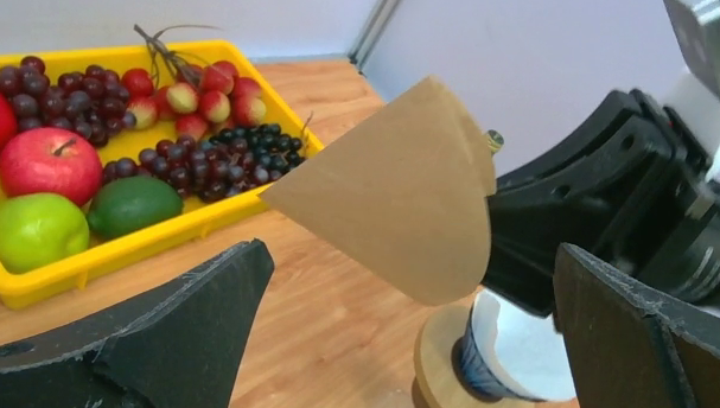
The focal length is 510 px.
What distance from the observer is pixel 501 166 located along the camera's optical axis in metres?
0.88

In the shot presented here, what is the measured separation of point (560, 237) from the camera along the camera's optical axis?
0.712 ft

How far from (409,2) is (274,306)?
62.1 centimetres

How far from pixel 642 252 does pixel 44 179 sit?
46.7 cm

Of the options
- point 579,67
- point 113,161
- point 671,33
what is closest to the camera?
point 113,161

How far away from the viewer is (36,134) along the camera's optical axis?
476 mm

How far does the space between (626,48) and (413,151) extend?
63.2 centimetres

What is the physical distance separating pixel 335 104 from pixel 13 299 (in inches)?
21.15

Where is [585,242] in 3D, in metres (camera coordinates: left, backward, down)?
(-0.097, -0.213, 0.017)

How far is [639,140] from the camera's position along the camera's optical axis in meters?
0.18

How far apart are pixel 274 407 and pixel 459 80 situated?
62.4 centimetres

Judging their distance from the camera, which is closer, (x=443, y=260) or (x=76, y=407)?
(x=76, y=407)

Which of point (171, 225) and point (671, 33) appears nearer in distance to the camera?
point (171, 225)

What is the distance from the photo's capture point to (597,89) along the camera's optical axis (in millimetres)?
733

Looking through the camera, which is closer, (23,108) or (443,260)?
(443,260)

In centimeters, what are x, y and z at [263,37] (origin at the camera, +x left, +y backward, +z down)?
(14.9, -81.7, -26.3)

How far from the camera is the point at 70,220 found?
0.45 meters

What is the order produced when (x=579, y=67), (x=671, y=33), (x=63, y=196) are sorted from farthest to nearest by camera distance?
(x=579, y=67)
(x=671, y=33)
(x=63, y=196)

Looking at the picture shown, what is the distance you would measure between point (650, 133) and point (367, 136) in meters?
0.11

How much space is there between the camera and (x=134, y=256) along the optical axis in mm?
507

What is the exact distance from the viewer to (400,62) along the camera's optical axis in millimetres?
962

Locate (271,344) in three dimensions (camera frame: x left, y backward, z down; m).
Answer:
(0.088, -0.529, 0.141)

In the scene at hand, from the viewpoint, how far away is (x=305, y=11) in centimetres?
82.8
